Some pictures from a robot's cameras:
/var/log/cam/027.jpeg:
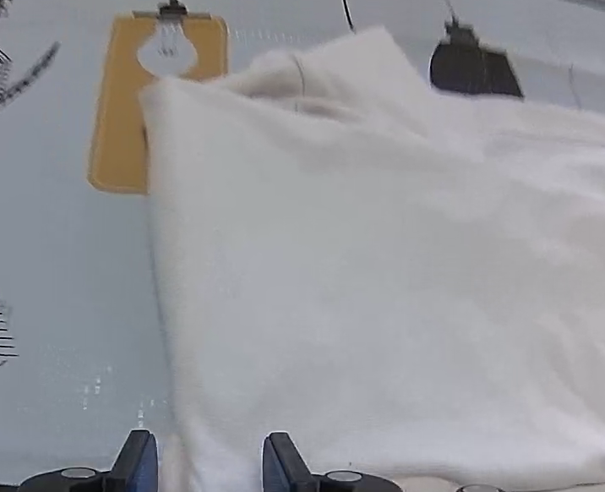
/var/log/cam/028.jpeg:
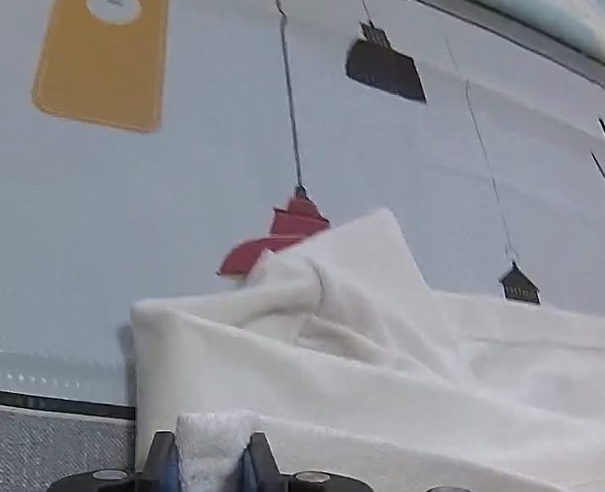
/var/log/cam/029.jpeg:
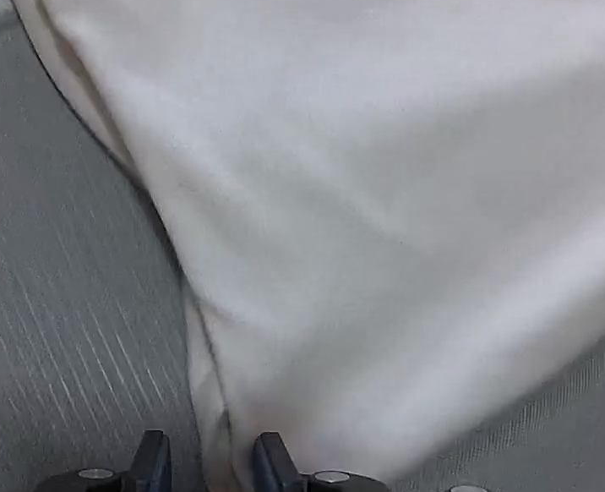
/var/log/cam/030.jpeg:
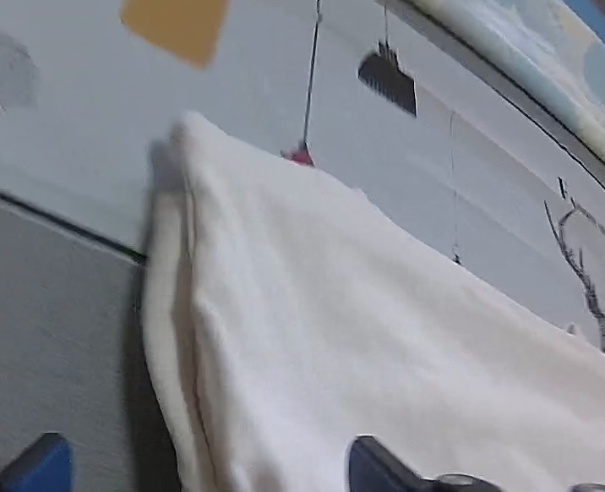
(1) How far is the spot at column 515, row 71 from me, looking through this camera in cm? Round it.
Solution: About 62 cm.
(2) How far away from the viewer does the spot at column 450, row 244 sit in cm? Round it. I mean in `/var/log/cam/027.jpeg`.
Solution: Around 28 cm.
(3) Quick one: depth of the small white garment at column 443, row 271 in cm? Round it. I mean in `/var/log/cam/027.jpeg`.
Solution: Close to 27 cm.
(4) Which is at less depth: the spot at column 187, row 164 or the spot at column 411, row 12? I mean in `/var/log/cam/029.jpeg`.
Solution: It's the spot at column 187, row 164.
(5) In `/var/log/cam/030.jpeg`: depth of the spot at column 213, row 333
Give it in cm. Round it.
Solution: Somewhere near 23 cm.
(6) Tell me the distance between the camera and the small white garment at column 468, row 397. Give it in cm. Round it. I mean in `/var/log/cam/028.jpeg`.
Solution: About 25 cm.
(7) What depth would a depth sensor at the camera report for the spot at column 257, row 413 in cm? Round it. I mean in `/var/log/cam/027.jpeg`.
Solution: 21 cm, roughly.
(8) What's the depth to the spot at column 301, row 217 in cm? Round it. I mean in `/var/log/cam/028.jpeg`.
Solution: The camera is 29 cm from the spot at column 301, row 217.
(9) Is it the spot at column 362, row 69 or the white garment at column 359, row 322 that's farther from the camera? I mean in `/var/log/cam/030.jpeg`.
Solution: The spot at column 362, row 69 is more distant.
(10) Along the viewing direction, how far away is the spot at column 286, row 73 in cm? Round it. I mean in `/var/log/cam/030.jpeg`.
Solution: Maybe 39 cm.
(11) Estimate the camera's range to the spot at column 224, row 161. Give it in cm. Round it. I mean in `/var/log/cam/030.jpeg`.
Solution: Looks like 28 cm.
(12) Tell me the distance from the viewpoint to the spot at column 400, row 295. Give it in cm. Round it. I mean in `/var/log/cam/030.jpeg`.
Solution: 34 cm from the camera.
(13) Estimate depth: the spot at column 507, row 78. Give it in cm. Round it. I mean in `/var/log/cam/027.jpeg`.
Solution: I'd estimate 35 cm.
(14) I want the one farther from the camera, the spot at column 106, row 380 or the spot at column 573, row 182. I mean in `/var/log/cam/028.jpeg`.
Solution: The spot at column 573, row 182 is further away.
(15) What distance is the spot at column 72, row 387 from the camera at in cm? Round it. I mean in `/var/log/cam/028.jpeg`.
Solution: The spot at column 72, row 387 sits about 21 cm away.
